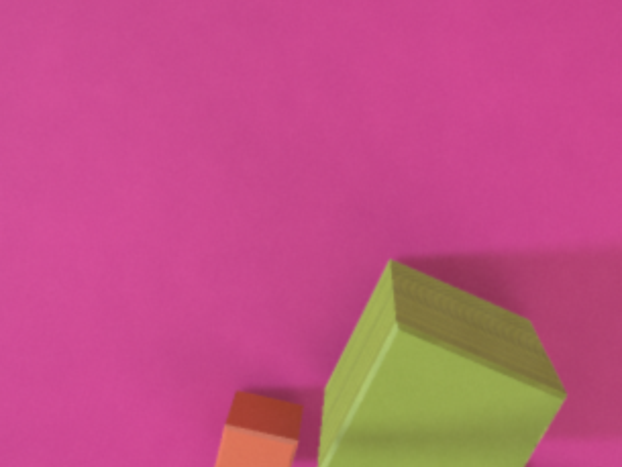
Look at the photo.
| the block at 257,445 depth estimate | 211 mm |
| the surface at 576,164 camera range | 202 mm |
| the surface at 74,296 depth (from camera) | 224 mm |
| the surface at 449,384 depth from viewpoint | 175 mm |
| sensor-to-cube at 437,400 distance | 176 mm |
